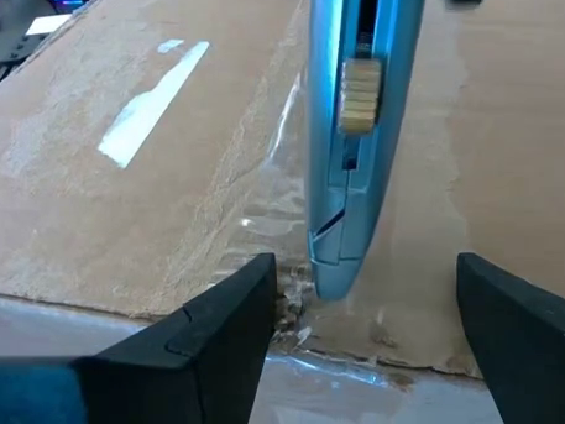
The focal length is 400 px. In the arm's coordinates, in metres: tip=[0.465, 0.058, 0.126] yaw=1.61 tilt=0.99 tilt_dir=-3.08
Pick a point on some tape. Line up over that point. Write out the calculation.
Tape: pixel (289, 246)
Going straight down, the gripper lands at: (366, 274)
Gap right in the image ≈ -0.023 m
Gap up in the image ≈ 0.014 m
Image right, in the arm's axes = (cos(yaw), sin(yaw)) = (cos(1.61), sin(1.61)) = (-0.039, 0.999)
Image up, in the arm's axes = (-sin(yaw), cos(yaw)) = (-0.999, -0.039)
Move = gap right × image right + gap up × image up = -0.023 × (-0.039, 0.999) + 0.014 × (-0.999, -0.039) = (-0.013, -0.024) m
Goal = tip + move = (0.465, 0.058) + (-0.013, -0.024) = (0.452, 0.034) m
Length of the move = √((-0.013)² + (-0.024)²) = 0.027 m
Lined up before moving (within 0.02 m)? 0.027 ≥ 0.02, so no
